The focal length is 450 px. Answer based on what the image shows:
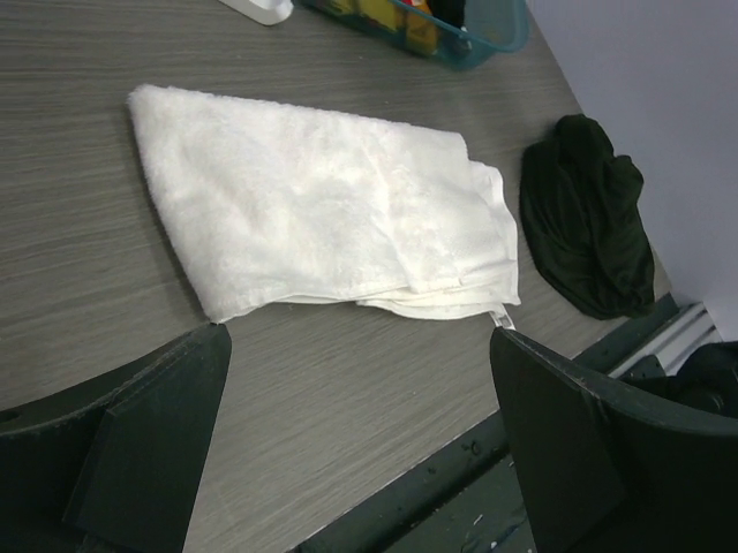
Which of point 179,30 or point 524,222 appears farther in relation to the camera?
point 524,222

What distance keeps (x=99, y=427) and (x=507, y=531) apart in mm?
450

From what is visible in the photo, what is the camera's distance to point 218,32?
45.2 cm

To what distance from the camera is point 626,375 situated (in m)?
0.589

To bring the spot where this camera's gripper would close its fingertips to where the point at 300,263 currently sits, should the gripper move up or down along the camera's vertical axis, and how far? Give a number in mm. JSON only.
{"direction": "up", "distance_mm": 31}

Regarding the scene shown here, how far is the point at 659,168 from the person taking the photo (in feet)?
2.421

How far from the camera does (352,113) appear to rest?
1.654ft

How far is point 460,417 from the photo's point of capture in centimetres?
44.6

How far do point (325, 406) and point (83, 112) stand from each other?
0.312 meters

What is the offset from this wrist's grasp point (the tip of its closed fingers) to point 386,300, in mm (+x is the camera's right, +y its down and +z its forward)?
(19, 1, 263)

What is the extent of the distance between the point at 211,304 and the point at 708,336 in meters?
0.777

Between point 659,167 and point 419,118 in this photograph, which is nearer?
point 419,118

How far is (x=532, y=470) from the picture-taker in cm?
11.2

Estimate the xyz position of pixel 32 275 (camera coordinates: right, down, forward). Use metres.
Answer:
(-0.235, -0.002, 0.312)

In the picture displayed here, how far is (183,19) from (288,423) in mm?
395

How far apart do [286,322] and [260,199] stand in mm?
105

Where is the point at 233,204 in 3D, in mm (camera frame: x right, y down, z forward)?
(-108, -59, 359)

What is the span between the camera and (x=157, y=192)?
0.349 meters

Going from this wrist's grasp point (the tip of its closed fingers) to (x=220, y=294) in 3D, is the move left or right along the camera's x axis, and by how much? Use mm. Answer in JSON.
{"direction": "left", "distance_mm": 104}

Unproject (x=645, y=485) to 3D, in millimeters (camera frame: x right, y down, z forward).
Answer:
(42, 31, 68)

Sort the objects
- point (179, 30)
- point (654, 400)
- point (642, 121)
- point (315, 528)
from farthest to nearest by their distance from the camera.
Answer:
point (642, 121) → point (179, 30) → point (315, 528) → point (654, 400)

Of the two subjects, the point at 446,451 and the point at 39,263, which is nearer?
the point at 39,263

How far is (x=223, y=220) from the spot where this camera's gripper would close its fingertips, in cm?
23.4

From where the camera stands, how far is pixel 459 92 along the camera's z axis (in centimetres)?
61.3

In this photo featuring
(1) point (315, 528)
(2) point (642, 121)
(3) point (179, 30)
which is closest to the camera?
(1) point (315, 528)

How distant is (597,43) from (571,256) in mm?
425

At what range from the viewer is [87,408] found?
0.077 metres
